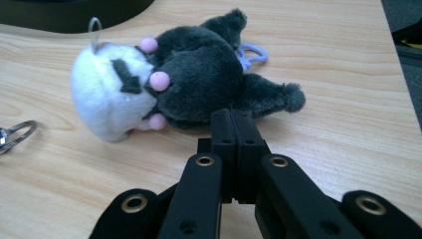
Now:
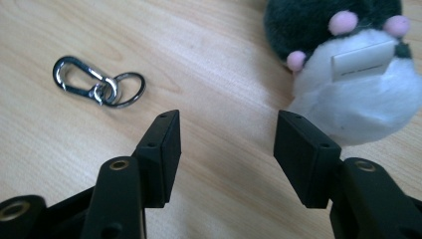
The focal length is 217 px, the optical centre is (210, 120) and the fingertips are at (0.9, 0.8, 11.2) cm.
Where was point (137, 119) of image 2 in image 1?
[27, 160]
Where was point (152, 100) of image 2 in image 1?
[45, 140]
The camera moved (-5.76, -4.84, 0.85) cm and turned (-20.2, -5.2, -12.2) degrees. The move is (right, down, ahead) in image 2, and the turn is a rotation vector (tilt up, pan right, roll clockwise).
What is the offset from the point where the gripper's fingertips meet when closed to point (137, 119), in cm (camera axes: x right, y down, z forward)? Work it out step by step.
Match in image 1: (27, 160)
Lens distortion: small
Corrected for the turn = (27, 160) rotated by (20.2, 5.2, 12.2) degrees = (58, 47)
Shift in x = 58 − 137 = -79 px
Pixels from centre = 58 − 210 = -152 px
Depth = (focal length × move right − pixels from centre × move ahead) / shift = (217 × (-5.76) − (-152) × 0.85) / (-79) = (-1249.92 − (-129.2)) / (-79) = -1120.72 / (-79) = 14.2 cm
Right of the camera = (x − centre x) × depth / focal length = (137 − 210) × 14.2 / 217 = -4.8 cm
Down from the camera = (y − centre y) × depth / focal length = (119 − 120) × 14.2 / 217 = -0.1 cm
From the fingertips = (right, down, depth) − fingertips = (-4.8, -0.1, 14.2) − (0.9, 0.8, 11.2) = (-5.7, -0.9, 3.0) cm
Between the fingers? no
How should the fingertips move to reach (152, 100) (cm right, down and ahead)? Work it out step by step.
Match in image 1: (45, 140)
Lens distortion: small
Corrected for the turn = (45, 140) rotated by (20.2, 5.2, 12.2) degrees = (73, 30)
Shift in x = 73 − 152 = -79 px
Pixels from centre = 73 − 210 = -137 px
Depth = (focal length × move right − pixels from centre × move ahead) / shift = (217 × (-5.76) − (-137) × 0.85) / (-79) = (-1249.92 − (-116.45)) / (-79) = -1133.47 / (-79) = 14.3 cm
Right of the camera = (x − centre x) × depth / focal length = (152 − 210) × 14.3 / 217 = -3.8 cm
Down from the camera = (y − centre y) × depth / focal length = (100 − 120) × 14.3 / 217 = -1.3 cm
From the fingertips = (right, down, depth) − fingertips = (-3.8, -1.3, 14.3) − (0.9, 0.8, 11.2) = (-4.7, -2.1, 3.1) cm
Between the fingers? no
